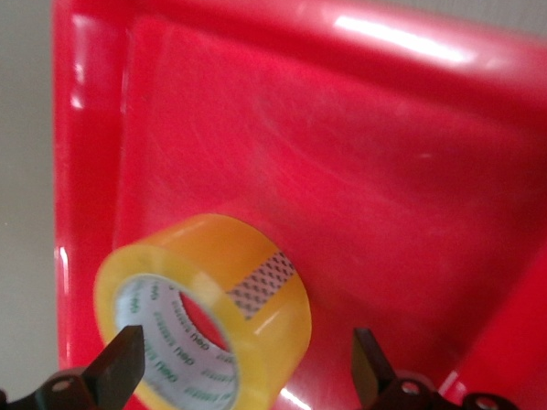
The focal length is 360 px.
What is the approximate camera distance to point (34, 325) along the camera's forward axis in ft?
1.175

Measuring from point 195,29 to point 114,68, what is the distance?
5.7 cm

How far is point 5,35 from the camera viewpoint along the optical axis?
9.73 inches

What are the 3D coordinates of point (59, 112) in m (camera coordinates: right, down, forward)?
(-0.116, -0.051, 0.192)

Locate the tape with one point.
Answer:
(209, 329)

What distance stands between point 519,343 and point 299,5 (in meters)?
0.147

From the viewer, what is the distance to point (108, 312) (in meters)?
0.191

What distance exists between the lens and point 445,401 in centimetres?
10.5

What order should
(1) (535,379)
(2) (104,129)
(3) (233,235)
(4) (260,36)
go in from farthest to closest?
1. (2) (104,129)
2. (3) (233,235)
3. (4) (260,36)
4. (1) (535,379)

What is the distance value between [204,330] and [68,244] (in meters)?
0.104

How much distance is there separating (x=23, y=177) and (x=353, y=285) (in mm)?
278

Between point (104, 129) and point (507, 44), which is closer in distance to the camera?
point (507, 44)

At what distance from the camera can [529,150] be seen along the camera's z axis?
0.120 meters

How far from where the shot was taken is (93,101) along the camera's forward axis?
0.646 ft

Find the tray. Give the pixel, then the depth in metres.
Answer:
(391, 168), 0.146 metres

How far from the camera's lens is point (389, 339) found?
169mm

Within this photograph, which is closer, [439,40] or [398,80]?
[439,40]

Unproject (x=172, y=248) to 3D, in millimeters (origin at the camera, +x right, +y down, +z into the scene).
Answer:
(-45, 19, 157)

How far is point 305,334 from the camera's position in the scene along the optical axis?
0.599ft
